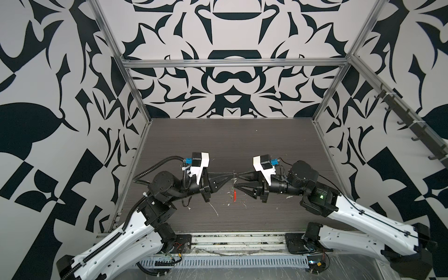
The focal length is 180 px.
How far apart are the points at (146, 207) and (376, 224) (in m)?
0.599
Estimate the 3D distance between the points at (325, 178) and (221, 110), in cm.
82.4
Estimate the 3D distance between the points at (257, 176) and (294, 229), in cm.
42.1
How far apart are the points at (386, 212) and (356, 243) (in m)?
0.332
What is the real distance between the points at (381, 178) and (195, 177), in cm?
79.4
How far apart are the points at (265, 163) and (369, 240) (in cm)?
39.7
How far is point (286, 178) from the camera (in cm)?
50.7
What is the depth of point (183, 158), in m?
0.488
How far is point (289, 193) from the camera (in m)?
0.520
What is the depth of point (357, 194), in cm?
89.3
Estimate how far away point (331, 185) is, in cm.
50.6
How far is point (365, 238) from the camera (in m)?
0.535
